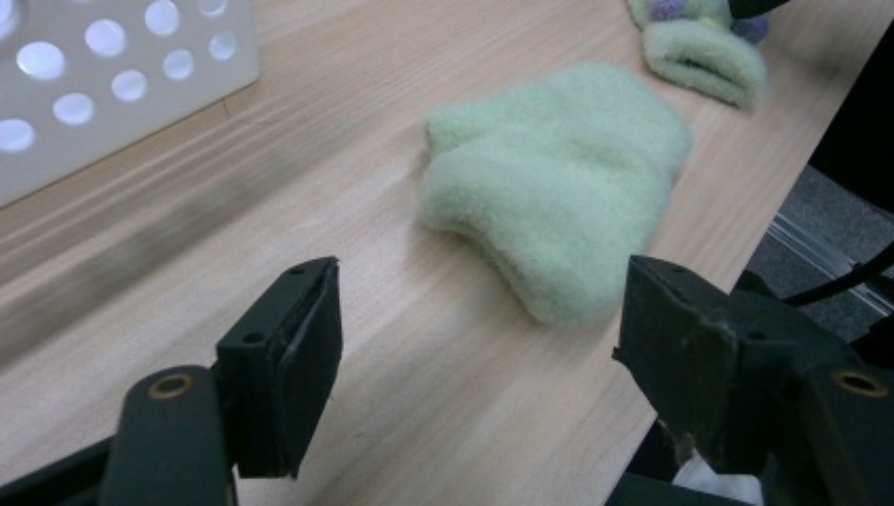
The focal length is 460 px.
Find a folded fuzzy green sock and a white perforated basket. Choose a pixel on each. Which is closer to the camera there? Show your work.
Folded fuzzy green sock: pixel (559, 180), depth ≈ 14.6 cm
White perforated basket: pixel (117, 95), depth ≈ 12.6 cm
Depths: 12.6 < 14.6
Closer: white perforated basket
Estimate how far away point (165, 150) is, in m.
0.145
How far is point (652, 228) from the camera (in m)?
0.153
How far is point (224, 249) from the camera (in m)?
0.133
